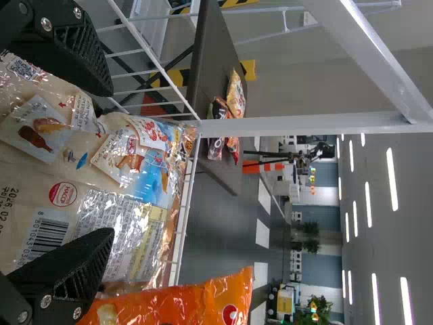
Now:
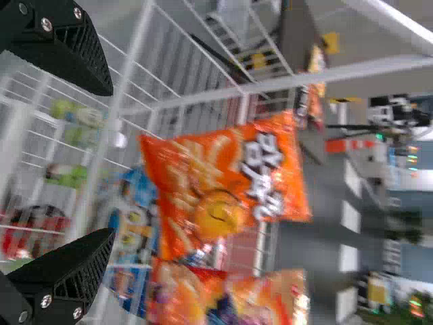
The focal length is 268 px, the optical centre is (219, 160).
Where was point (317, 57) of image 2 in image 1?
[236, 82]
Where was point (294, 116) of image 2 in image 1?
[211, 150]
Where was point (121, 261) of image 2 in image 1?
out of view
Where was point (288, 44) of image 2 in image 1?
[205, 65]
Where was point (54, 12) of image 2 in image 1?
on the gripper
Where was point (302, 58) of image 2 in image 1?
[220, 83]
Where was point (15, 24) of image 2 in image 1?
on the gripper
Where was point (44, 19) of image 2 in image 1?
on the gripper
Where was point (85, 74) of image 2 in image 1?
on the gripper
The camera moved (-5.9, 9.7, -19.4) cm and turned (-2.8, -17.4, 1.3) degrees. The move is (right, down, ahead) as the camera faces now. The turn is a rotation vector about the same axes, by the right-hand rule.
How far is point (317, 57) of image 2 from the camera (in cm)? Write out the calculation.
Match in image 1: (236, 82)
Lens distortion: small
Without the rotation = (236, 82) rotated by (2.8, 17.4, -1.3) degrees = (321, 60)
Shift in x = 321 - 317 = 4 px, too small to triangulate
Depth: about 140.2 cm
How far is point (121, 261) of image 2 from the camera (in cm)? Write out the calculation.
Match in image 1: out of view, so can't triangulate
Depth: about 43.5 cm
